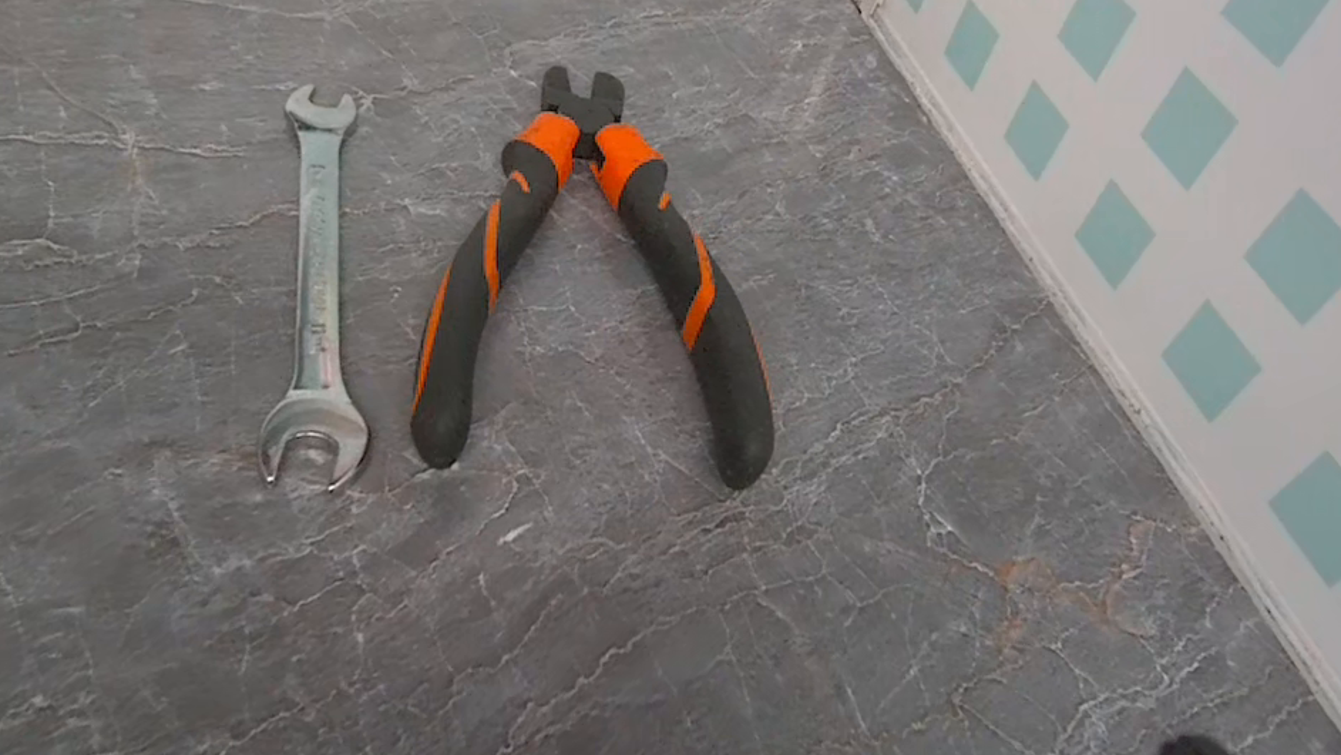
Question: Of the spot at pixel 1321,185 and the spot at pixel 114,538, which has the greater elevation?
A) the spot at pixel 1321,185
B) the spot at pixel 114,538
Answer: A)

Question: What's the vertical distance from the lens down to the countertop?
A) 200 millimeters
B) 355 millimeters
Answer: A)

